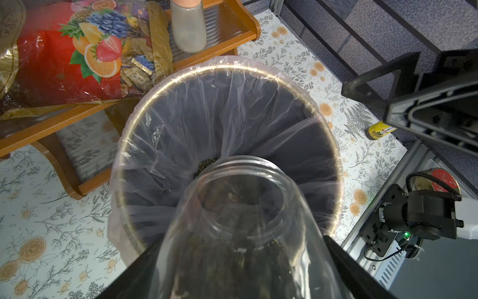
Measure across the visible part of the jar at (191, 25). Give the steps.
Physical size: about 6.0 cm
Endpoints: (172, 27), (205, 25)
Size in pixels = sqrt((205 - 172)^2 + (27 - 25)^2) = 33 px
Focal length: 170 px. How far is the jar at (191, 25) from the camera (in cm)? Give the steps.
Depth = focal length * physical size / size in pixels = 170 * 6.0 / 33 = 30.9 cm
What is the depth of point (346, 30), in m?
0.579
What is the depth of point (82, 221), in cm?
34.3
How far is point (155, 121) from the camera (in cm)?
17.8
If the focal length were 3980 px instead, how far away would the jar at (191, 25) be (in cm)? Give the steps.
Depth = focal length * physical size / size in pixels = 3980 * 6.0 / 33 = 723.6 cm
